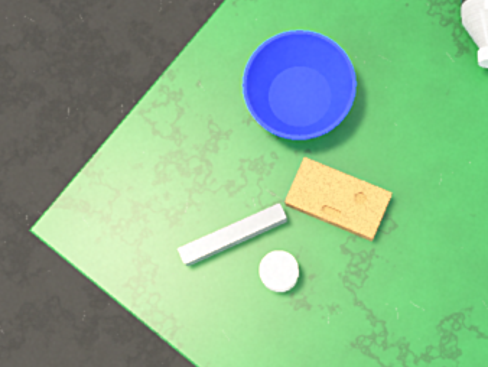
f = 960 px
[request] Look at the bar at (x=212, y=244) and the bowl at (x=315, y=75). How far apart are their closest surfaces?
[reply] 7 cm
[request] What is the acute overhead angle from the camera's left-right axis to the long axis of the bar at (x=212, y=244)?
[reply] 24 degrees
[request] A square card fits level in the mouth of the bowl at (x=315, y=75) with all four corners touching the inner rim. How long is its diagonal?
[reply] 11 cm
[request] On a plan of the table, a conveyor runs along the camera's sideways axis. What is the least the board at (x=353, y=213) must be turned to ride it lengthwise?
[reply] 24 degrees
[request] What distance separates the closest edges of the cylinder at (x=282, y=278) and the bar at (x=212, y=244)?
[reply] 3 cm
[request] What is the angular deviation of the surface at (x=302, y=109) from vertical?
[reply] 90 degrees
